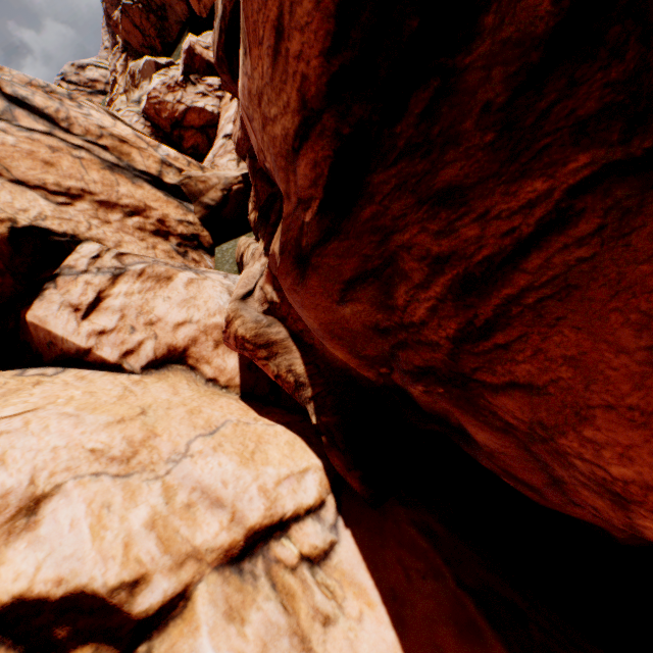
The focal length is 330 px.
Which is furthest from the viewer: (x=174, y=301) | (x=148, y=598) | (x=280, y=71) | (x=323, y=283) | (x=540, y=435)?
(x=174, y=301)

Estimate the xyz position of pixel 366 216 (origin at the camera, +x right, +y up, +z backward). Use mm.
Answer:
(555, 1512, -4500)

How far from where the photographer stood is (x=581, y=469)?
302 centimetres

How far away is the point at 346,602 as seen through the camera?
5781mm

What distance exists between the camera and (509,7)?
9.39 ft

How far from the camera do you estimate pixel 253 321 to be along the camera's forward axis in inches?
340

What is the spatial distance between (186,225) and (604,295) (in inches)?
754

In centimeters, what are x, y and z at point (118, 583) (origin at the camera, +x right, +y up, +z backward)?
(-366, -453, -576)

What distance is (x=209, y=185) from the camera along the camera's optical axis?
63.0 ft

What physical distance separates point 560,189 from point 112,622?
29.0 feet

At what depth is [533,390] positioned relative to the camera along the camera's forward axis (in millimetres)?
3252

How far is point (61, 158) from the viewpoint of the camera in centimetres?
1465

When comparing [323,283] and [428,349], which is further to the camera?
[323,283]

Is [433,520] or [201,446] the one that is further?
[201,446]

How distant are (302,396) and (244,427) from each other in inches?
78.8

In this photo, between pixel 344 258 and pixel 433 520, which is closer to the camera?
pixel 344 258

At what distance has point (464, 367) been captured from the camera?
12.6 ft

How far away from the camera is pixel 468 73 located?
3.32 metres

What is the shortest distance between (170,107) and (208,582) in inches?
1363

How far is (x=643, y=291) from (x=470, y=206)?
64.6 inches

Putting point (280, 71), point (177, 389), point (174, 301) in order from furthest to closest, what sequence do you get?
point (174, 301) > point (177, 389) > point (280, 71)

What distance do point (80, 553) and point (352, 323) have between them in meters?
6.53

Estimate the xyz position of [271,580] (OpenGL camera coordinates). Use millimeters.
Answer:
(-1009, -4687, -6035)
